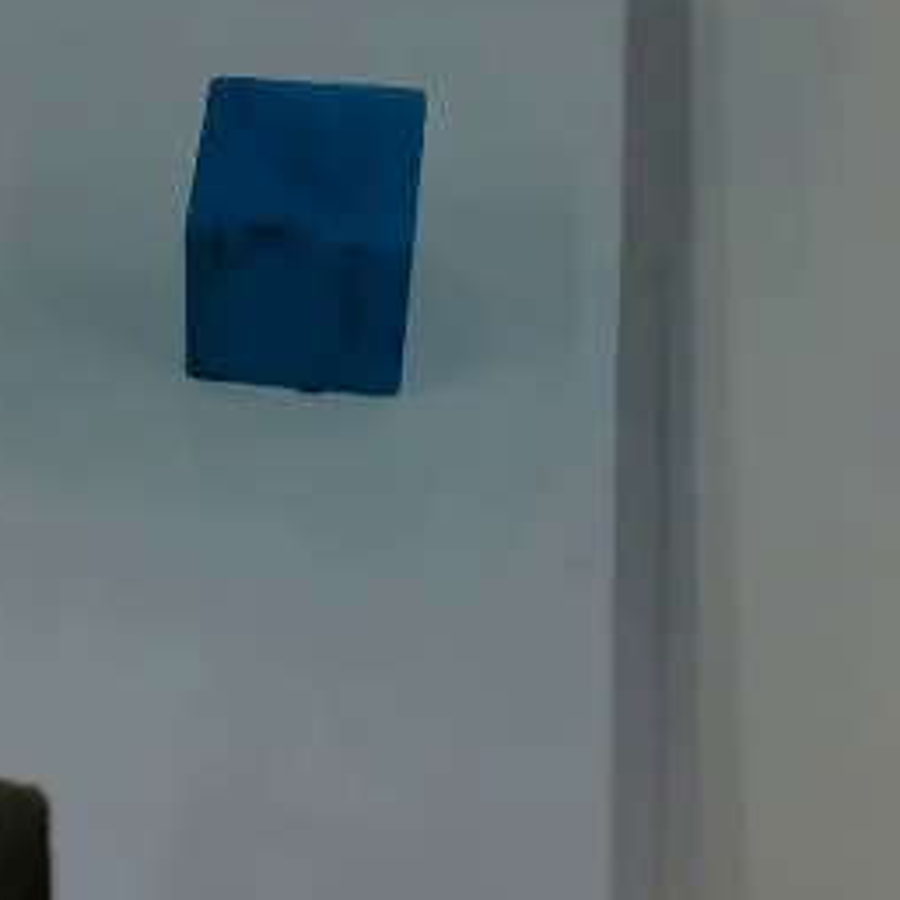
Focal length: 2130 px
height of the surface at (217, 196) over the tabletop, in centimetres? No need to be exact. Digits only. 6
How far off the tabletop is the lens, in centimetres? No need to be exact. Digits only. 37
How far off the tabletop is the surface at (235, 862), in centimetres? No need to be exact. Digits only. 0
